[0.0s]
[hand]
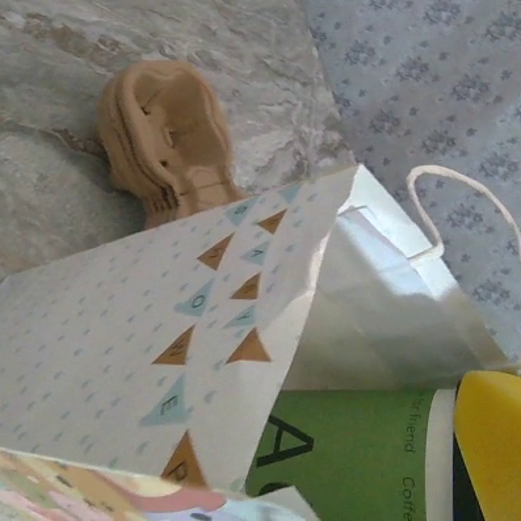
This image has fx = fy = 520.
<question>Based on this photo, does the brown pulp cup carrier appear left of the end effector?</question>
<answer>yes</answer>
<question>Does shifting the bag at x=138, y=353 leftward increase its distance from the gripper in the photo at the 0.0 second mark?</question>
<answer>yes</answer>
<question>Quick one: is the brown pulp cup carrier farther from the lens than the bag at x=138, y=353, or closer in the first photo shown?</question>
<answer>farther</answer>
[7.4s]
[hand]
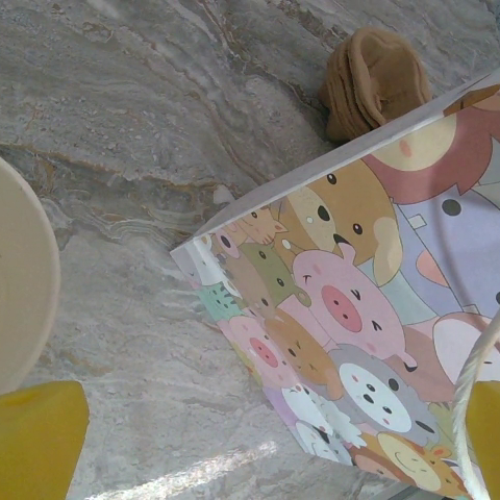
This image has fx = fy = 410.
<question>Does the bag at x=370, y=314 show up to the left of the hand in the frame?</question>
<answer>no</answer>
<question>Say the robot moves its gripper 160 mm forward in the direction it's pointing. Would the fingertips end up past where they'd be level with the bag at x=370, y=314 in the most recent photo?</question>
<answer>yes</answer>
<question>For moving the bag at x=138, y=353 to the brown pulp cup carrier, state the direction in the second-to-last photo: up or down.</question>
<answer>up</answer>
